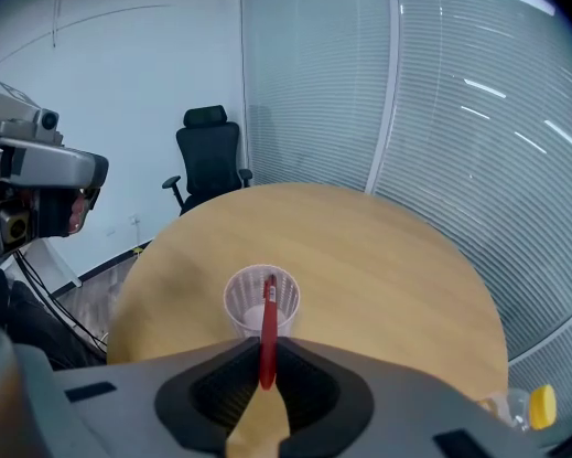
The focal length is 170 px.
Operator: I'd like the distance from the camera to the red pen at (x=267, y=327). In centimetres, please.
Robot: About 11.1 centimetres from the camera.
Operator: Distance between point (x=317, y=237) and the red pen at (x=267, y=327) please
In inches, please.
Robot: Just about 13.0 inches.
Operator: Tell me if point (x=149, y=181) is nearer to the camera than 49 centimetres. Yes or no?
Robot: no
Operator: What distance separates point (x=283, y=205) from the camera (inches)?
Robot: Roughly 22.1 inches.
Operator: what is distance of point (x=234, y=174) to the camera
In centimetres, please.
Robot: Maybe 139.8 centimetres.
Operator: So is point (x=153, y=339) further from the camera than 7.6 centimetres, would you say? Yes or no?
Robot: yes
